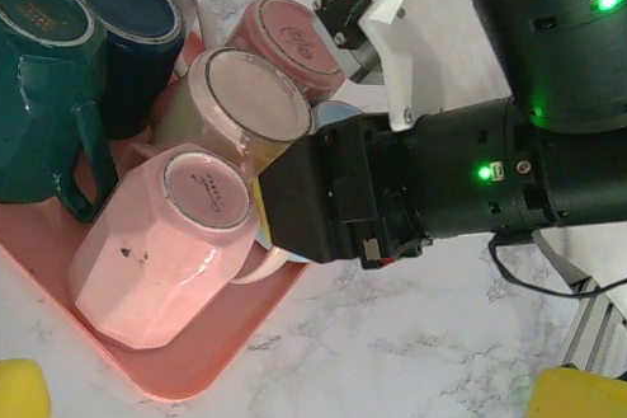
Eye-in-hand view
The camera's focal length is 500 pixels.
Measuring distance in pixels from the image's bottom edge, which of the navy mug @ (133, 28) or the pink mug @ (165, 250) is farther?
the navy mug

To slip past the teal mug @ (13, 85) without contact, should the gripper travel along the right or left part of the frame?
right

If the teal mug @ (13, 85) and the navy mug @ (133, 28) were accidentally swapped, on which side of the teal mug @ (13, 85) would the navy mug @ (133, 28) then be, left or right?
left

